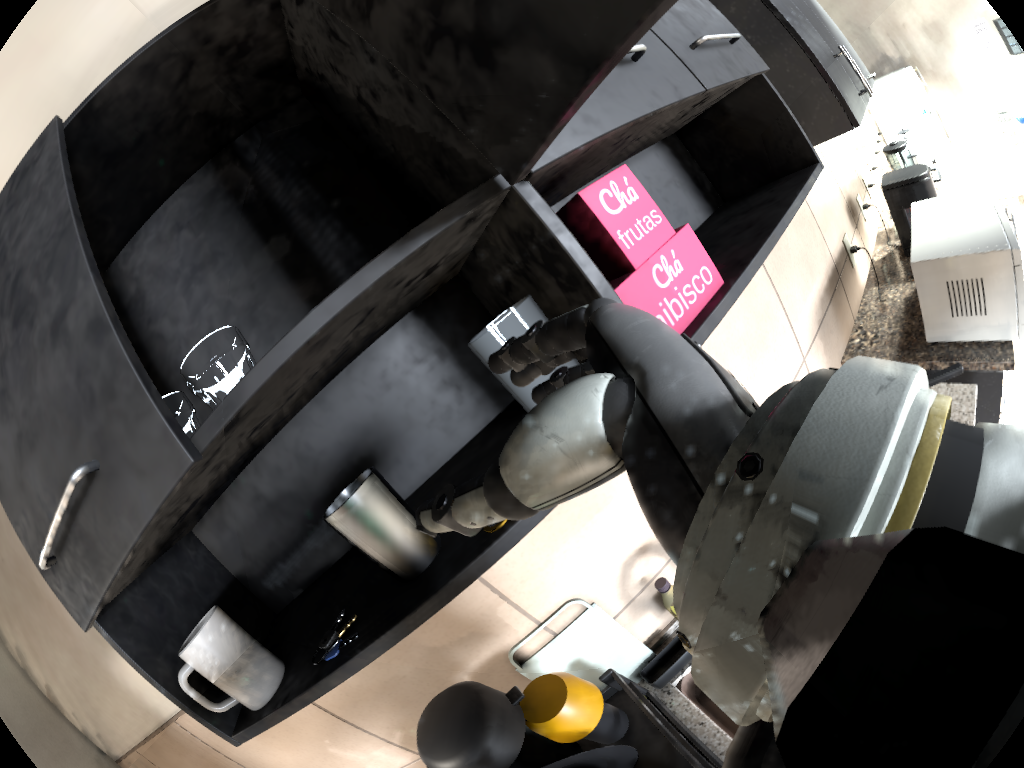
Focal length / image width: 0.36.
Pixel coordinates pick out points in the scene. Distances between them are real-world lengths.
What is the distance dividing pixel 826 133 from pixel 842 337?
66.4cm

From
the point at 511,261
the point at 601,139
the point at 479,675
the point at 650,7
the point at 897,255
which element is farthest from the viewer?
the point at 897,255

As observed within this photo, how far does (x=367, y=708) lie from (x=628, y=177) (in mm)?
914

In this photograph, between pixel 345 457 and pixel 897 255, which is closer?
pixel 345 457

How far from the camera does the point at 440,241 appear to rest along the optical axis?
254mm

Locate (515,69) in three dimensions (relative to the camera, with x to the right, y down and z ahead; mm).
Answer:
(2, -165, 144)

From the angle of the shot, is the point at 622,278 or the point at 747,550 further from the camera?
the point at 622,278

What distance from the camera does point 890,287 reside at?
0.811m

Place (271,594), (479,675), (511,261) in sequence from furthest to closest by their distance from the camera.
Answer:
(479,675), (271,594), (511,261)

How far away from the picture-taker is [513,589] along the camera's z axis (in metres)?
0.543

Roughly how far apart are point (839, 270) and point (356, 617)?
151.3 cm

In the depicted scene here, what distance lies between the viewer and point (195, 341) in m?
0.386

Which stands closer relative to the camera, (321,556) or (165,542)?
(165,542)

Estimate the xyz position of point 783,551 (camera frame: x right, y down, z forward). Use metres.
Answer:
(0.028, 0.017, 0.028)

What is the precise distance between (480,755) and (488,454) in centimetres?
40.1

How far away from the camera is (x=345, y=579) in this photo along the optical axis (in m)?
0.376

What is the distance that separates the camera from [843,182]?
93.2 centimetres

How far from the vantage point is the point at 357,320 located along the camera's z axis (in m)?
0.277

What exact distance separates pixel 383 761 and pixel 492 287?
3.253 ft

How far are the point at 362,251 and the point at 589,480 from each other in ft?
1.585

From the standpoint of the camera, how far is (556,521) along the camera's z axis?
0.560 meters

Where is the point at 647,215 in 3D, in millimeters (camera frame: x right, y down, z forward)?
(128, -159, 306)

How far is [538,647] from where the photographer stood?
562mm
